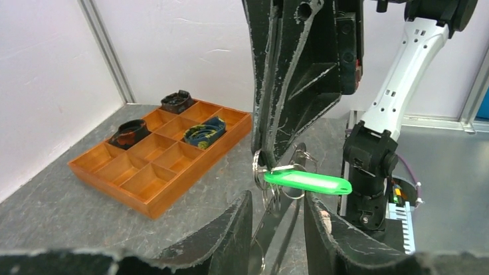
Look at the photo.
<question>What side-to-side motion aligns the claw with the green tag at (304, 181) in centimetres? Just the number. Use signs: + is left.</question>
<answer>-1.4</answer>
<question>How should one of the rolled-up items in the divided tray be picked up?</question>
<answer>Grip it gently around the sides and lift it straight up so that it doesn't unroll.</answer>
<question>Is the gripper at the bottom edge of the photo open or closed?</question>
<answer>It is open, with a gap between its two fingers.</answer>
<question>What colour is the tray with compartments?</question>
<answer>The tray is orange-brown.</answer>
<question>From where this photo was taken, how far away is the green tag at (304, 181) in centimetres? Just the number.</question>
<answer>14.1</answer>
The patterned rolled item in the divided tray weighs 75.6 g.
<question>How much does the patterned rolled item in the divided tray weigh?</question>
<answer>It weighs 75.6 g.</answer>
